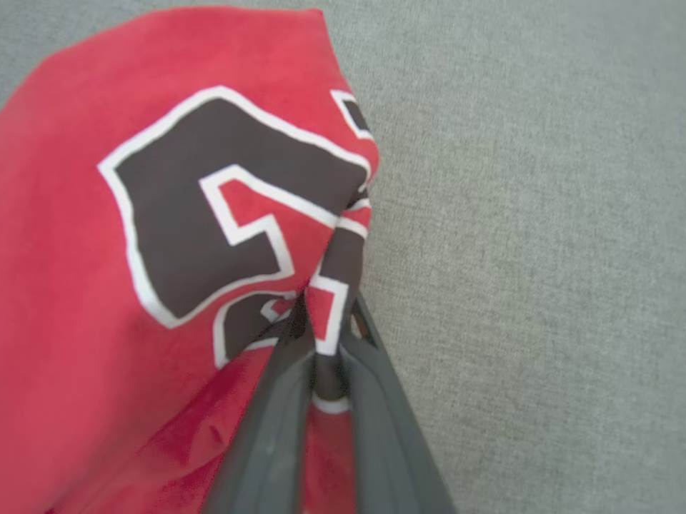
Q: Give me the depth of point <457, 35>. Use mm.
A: I'd estimate 189 mm.
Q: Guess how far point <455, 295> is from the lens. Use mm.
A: It's about 138 mm away.
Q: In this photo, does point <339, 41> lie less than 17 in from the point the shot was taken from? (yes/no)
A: Yes.
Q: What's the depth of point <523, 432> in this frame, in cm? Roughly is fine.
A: Approximately 12 cm.
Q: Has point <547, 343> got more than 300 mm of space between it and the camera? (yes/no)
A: No.
